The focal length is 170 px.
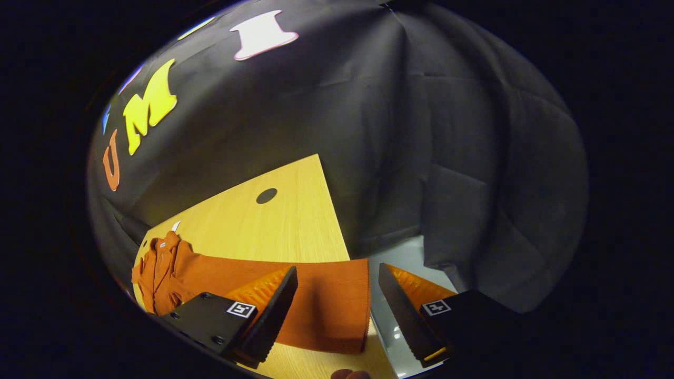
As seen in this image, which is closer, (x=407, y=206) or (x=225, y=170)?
(x=225, y=170)

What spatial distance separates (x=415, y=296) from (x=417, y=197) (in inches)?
24.60

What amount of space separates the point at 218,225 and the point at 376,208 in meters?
0.529

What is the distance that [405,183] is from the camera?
0.594 m

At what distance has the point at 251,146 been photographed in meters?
0.427

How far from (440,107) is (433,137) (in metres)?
0.127

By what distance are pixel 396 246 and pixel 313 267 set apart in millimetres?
717

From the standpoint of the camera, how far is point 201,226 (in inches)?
13.34

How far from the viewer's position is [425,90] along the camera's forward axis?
38.9 cm

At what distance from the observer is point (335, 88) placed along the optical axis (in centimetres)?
38.1

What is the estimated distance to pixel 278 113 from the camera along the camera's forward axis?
0.391 metres

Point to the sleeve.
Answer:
[326, 300]

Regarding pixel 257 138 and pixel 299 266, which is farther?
pixel 257 138

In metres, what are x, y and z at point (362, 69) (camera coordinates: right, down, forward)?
(0.070, -0.403, 0.352)

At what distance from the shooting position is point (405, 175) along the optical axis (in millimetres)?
577

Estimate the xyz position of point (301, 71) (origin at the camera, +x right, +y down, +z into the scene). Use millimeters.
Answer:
(-97, -368, 326)

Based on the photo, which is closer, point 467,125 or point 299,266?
point 299,266

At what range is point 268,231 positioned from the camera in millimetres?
262
